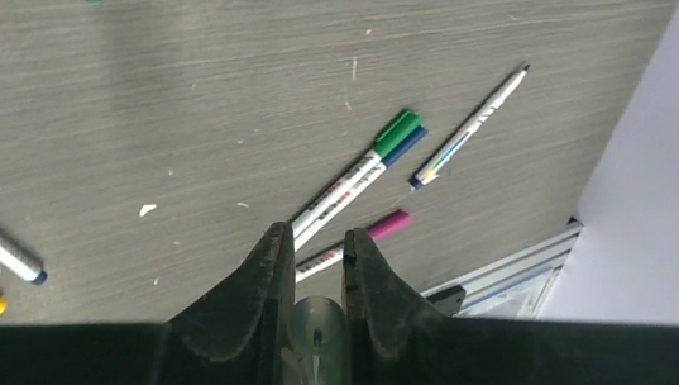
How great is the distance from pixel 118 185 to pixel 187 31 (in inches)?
3.77

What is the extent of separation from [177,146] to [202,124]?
0.062 ft

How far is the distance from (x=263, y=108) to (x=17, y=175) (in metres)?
0.136

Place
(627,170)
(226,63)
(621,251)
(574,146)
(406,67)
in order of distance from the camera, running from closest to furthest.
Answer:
1. (226,63)
2. (406,67)
3. (574,146)
4. (627,170)
5. (621,251)

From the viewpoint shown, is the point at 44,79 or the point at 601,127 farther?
the point at 601,127

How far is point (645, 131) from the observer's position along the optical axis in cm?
60.5

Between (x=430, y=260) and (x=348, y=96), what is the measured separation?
248 mm

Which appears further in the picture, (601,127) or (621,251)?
(621,251)

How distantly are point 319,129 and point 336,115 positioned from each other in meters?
0.015

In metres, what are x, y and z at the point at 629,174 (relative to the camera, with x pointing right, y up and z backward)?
(0.334, 0.022, -0.640)

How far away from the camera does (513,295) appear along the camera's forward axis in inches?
28.36

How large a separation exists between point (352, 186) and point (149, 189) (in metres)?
0.146

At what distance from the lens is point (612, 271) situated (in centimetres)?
70.1

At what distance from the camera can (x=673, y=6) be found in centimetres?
52.1

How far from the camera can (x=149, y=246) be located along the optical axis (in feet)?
1.111

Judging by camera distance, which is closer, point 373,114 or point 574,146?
point 373,114

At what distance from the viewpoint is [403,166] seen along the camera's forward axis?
1.427 feet

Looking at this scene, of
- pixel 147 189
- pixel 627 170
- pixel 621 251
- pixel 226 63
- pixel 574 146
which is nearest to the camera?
pixel 226 63

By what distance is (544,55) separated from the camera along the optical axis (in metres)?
0.450

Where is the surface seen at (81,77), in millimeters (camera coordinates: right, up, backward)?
(-123, 55, -253)

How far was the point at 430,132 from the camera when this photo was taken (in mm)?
426

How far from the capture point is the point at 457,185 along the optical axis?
0.495 metres

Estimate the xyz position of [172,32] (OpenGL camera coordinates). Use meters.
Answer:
(-0.083, 0.079, -0.265)
